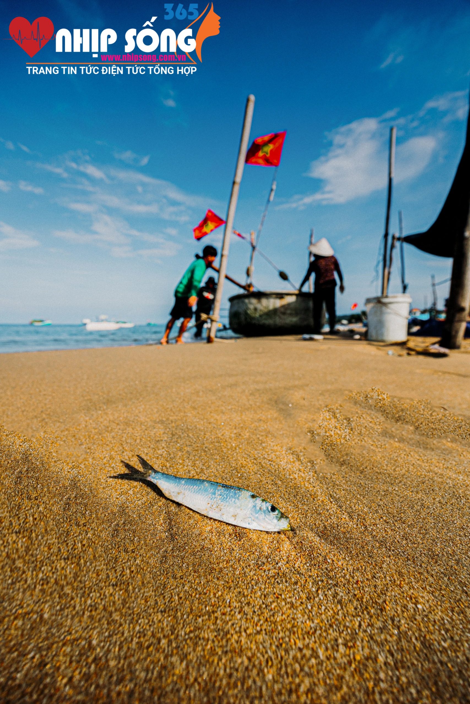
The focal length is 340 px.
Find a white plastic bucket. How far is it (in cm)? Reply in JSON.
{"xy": [388, 317], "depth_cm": 264.1}
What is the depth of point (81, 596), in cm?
79.5
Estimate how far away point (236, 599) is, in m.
0.80
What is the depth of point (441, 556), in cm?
85.1
